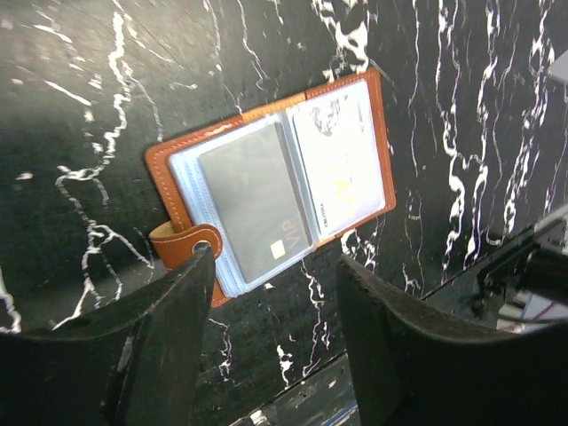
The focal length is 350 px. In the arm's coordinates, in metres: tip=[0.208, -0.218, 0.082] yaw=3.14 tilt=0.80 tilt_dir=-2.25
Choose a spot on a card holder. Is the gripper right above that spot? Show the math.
Card holder: pixel (267, 184)
Where the gripper would land: (220, 226)
Offset right in the image: about 0.030 m
Offset up in the image: about 0.021 m
Image right, in the arm's axes = (cos(yaw), sin(yaw)) = (cos(3.14), sin(3.14)) = (-1.000, 0.002)
Image up, in the arm's axes = (-sin(yaw), cos(yaw)) = (-0.002, -1.000)
Move = offset right * image right + offset up * image up = 0.030 * (-1.000, 0.002) + 0.021 * (-0.002, -1.000) = (-0.030, -0.021) m
Goal = tip + move = (0.208, -0.218) + (-0.030, -0.021) = (0.178, -0.239) m
Length of the move = sqrt((-0.030)^2 + (-0.021)^2) = 0.037 m
Lined up (within 0.02 m)? 0.037 >= 0.02, so no
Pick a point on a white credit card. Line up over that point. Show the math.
White credit card: pixel (332, 122)
Where the gripper would land: (220, 226)
Offset right in the image: about 0.077 m
Offset up in the image: about 0.056 m
Image right, in the arm's axes = (cos(yaw), sin(yaw)) = (cos(3.14), sin(3.14)) = (-1.000, 0.002)
Image up, in the arm's axes = (-sin(yaw), cos(yaw)) = (-0.002, -1.000)
Move = offset right * image right + offset up * image up = 0.077 * (-1.000, 0.002) + 0.056 * (-0.002, -1.000) = (-0.077, -0.056) m
Goal = tip + move = (0.208, -0.218) + (-0.077, -0.056) = (0.131, -0.274) m
Length of the move = sqrt((-0.077)^2 + (-0.056)^2) = 0.095 m
Lined up already (within 0.02 m)? 0.095 >= 0.02, so no
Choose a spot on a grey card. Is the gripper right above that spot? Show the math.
Grey card: pixel (245, 170)
Where the gripper would land: (220, 226)
Offset right in the image: about 0.016 m
Offset up in the image: about 0.030 m
Image right, in the arm's axes = (cos(yaw), sin(yaw)) = (cos(3.14), sin(3.14)) = (-1.000, 0.002)
Image up, in the arm's axes = (-sin(yaw), cos(yaw)) = (-0.002, -1.000)
Move = offset right * image right + offset up * image up = 0.016 * (-1.000, 0.002) + 0.030 * (-0.002, -1.000) = (-0.016, -0.030) m
Goal = tip + move = (0.208, -0.218) + (-0.016, -0.030) = (0.192, -0.248) m
Length of the move = sqrt((-0.016)^2 + (-0.030)^2) = 0.034 m
Lined up (within 0.02 m)? 0.034 >= 0.02, so no
